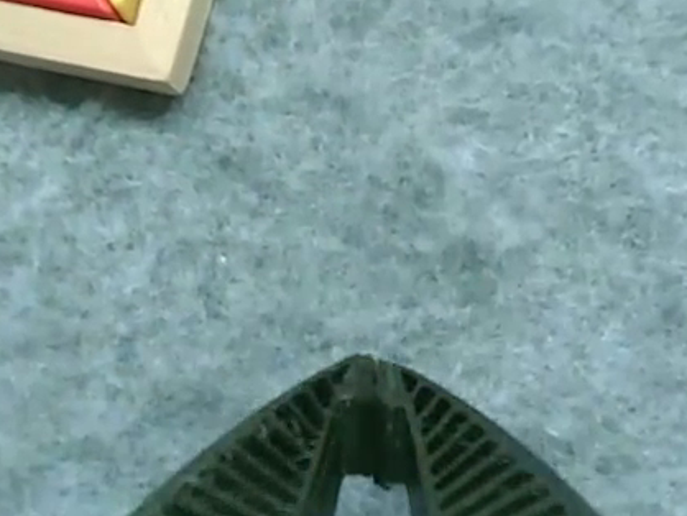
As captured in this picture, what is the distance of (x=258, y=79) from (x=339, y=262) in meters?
0.040

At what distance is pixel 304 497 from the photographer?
9.5 cm

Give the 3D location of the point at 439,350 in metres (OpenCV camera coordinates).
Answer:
(0.018, 0.017, 0.135)

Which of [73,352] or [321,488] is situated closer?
[321,488]

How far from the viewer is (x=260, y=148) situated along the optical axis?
5.72 inches

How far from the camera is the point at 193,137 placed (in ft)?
0.485

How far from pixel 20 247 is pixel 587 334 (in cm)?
10.9

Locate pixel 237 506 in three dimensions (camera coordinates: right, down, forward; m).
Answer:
(-0.013, 0.030, 0.093)

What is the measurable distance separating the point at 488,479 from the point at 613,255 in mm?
55

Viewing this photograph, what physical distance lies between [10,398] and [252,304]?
48 mm

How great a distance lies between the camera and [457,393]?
133mm

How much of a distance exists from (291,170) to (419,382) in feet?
0.165

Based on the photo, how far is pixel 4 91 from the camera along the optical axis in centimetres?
15.6

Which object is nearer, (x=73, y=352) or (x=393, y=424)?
(x=393, y=424)

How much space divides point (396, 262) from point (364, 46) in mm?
43

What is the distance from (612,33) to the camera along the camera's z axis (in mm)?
136

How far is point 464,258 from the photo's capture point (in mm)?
136

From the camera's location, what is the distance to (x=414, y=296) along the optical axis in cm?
13.6

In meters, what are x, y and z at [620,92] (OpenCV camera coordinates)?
(0.052, -0.031, 0.134)

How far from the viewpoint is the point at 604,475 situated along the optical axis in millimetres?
127
